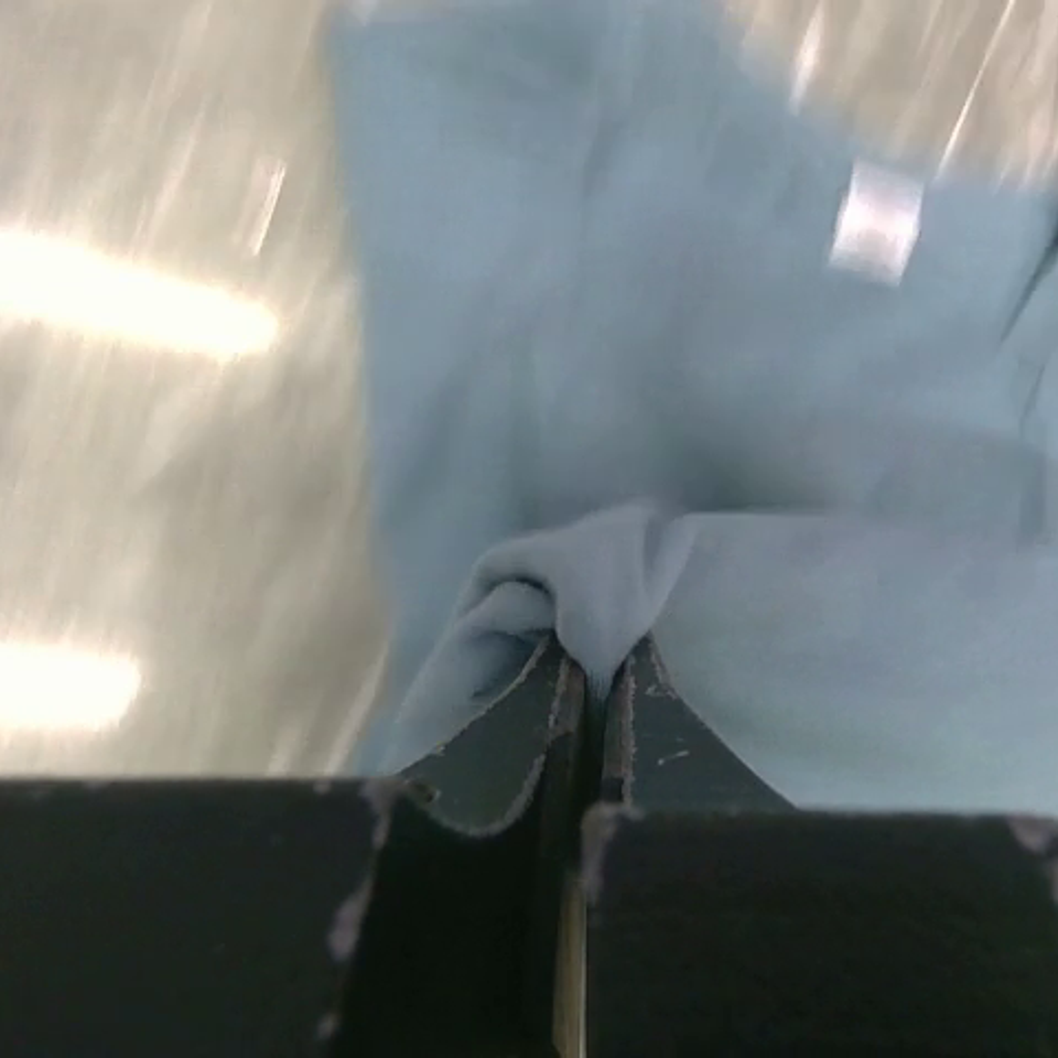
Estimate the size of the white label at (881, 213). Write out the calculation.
Real size ≈ 3.4 cm
Edge pixels: (862, 272), (895, 174)
Size in the image = √((895 − 862)² + (272 − 174)²) = 103 px
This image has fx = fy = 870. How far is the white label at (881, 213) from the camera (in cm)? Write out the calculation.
Distance = focal length × real size ÷ size in the image = 870 × 3.4 ÷ 103 = 28.7 cm
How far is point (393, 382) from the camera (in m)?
0.229
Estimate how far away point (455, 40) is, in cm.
22.2
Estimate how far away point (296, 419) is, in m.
0.221
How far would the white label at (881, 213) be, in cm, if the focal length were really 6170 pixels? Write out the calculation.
Distance = focal length × real size ÷ size in the image = 6170 × 3.4 ÷ 103 = 203.7 cm
